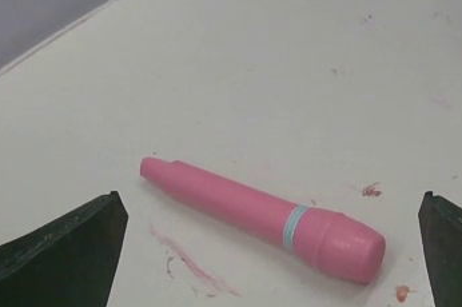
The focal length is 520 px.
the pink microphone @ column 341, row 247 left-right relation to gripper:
right
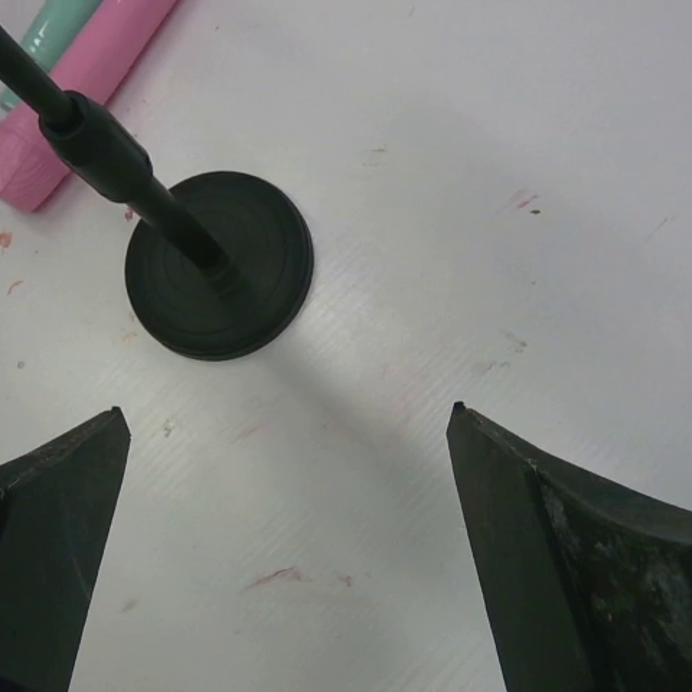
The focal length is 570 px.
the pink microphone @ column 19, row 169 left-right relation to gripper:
left
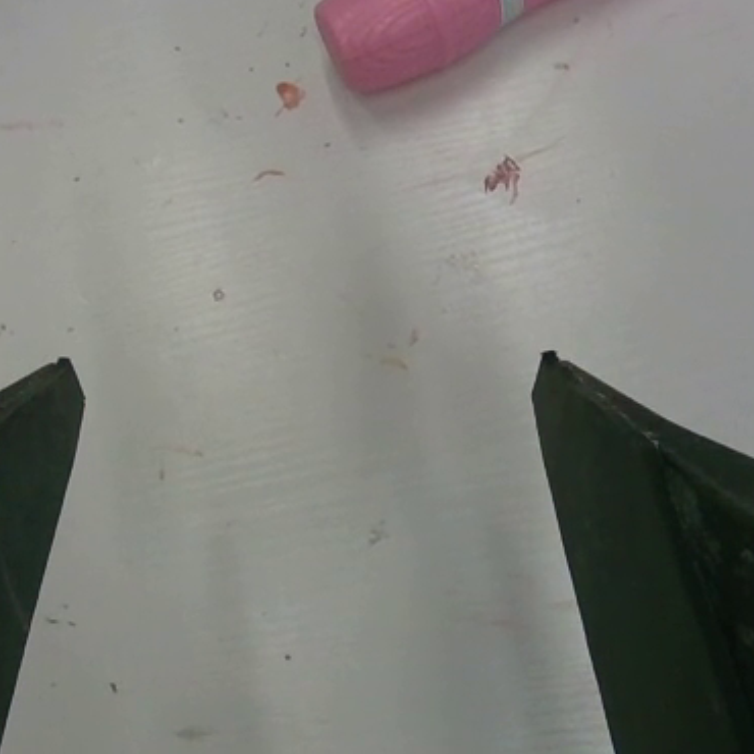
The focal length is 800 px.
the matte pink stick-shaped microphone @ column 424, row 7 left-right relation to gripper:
right
